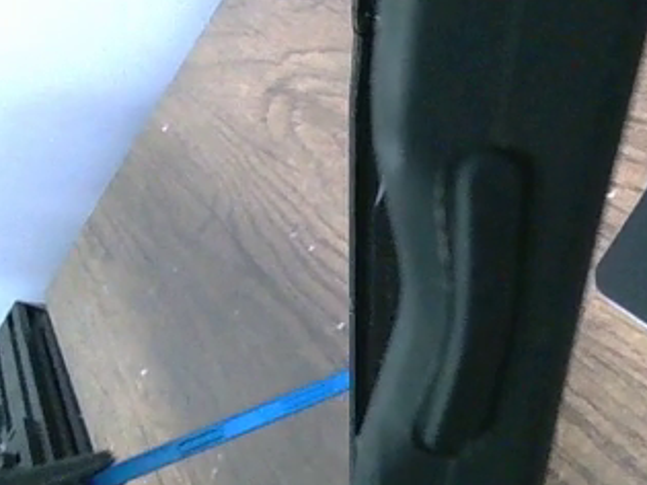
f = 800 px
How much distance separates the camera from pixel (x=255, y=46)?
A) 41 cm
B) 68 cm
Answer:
B
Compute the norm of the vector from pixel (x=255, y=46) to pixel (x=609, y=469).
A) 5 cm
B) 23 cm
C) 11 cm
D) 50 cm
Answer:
D
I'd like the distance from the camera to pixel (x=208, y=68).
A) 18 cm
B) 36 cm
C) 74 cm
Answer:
C
